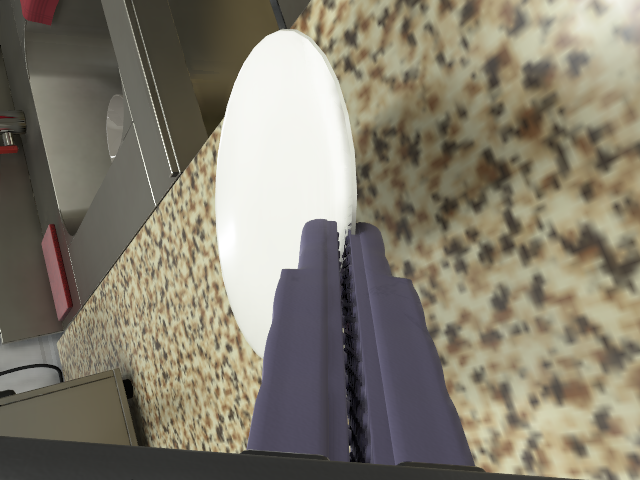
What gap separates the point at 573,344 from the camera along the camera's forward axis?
231mm

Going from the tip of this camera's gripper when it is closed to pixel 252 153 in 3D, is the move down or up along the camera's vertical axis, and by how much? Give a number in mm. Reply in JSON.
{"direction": "up", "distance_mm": 45}

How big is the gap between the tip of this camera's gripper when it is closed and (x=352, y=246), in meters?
0.03

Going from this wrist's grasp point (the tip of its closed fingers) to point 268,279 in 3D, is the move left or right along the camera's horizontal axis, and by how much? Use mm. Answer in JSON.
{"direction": "left", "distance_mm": 30}

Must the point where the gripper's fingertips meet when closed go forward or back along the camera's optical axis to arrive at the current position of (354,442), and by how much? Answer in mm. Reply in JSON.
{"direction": "back", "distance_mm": 89}

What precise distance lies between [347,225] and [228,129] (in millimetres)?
120

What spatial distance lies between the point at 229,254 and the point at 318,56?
4.78 inches

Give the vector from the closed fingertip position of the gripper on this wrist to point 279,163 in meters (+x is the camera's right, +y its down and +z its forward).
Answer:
(-0.024, -0.038, 0.053)

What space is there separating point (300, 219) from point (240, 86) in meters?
0.08

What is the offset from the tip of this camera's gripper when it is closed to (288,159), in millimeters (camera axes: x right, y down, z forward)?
(-20, -38, 45)

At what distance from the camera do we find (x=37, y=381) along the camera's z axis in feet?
3.44

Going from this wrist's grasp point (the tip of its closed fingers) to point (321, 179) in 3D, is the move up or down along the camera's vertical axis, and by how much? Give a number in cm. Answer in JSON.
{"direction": "up", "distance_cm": 2.8}

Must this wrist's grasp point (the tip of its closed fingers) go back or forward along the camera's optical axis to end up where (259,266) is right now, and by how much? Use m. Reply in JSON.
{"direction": "forward", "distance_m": 0.071}

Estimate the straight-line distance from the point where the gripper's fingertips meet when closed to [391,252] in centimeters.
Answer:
10.5

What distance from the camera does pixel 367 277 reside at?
0.16m

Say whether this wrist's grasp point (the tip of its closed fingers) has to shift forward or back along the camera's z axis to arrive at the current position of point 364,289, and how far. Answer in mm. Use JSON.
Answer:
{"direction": "back", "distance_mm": 55}

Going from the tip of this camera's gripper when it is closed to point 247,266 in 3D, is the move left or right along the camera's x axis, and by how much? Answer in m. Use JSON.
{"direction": "left", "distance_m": 0.041}

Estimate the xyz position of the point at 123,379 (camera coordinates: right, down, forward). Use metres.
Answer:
(-0.241, 0.171, 0.744)

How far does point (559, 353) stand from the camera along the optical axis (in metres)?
0.24

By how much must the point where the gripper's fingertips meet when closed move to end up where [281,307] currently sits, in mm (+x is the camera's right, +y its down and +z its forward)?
(-15, 11, -69)
